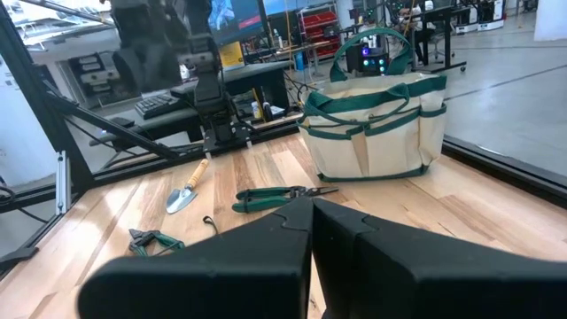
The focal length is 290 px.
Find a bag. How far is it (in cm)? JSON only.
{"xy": [370, 123], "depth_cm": 40.9}
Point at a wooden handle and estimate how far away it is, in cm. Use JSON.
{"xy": [204, 165], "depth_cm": 62.8}
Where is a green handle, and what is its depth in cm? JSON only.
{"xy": [268, 203], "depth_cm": 45.3}
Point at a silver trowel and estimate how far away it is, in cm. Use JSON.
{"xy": [182, 196], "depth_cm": 53.7}
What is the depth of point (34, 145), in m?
3.419
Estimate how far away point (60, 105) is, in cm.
63.8
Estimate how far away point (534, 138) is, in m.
2.170
